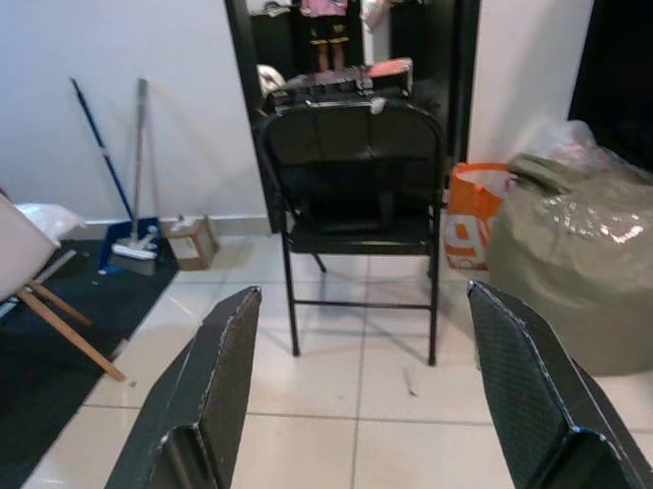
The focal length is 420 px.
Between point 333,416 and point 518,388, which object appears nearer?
point 518,388

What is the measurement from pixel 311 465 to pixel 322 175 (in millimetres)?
634

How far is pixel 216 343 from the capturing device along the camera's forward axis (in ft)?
0.267

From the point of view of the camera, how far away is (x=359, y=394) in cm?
101.2

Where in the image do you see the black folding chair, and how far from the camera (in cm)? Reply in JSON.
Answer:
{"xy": [352, 173], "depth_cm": 95.0}

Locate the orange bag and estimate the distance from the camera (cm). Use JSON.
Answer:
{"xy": [471, 227], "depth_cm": 126.8}

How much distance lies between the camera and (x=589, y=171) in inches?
44.15

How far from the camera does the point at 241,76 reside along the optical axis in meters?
1.369

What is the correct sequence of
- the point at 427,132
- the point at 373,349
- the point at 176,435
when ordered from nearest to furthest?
the point at 176,435 < the point at 427,132 < the point at 373,349

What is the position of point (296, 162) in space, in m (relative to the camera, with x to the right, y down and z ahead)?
(-0.072, -0.181, 0.953)

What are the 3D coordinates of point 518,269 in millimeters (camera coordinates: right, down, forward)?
(450, 65, 982)

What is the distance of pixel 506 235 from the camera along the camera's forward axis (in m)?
1.012

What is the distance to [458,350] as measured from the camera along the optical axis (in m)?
1.094

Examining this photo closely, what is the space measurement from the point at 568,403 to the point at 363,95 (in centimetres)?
88.3

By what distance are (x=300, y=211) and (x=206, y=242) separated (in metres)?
0.597

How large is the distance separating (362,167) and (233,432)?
876mm

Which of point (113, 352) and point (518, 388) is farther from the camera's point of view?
point (113, 352)

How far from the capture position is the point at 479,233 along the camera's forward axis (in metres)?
1.258

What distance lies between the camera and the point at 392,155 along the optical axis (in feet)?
2.917
